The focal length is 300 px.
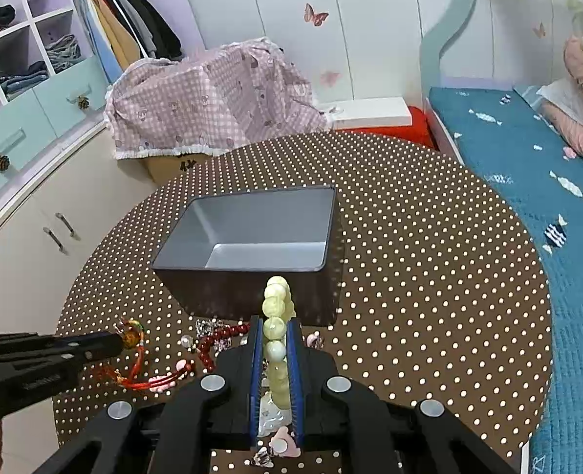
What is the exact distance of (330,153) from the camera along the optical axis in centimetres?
43.6

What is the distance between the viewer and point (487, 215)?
0.277 m

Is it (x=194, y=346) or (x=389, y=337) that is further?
(x=194, y=346)

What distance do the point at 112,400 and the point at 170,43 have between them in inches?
62.43

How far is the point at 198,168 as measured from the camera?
0.506 meters

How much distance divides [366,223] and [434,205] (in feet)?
0.274

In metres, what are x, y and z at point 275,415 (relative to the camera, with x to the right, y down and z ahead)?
(-0.009, 0.119, 0.178)

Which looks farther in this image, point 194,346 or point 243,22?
point 243,22

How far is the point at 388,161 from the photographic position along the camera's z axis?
1.279 feet

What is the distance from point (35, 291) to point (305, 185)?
88.4 cm

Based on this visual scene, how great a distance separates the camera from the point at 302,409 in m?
0.068

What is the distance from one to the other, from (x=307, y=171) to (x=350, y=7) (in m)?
1.295

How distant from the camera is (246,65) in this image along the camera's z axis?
1.084 meters

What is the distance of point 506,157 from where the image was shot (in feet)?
2.639

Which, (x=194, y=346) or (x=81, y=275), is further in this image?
(x=81, y=275)

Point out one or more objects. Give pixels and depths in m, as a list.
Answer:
- open grey box (254,236): 0.311 m
- round counter (444,284): 0.232 m

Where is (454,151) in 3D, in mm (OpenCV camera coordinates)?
(590, -310, 946)

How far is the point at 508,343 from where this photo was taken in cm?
17.6
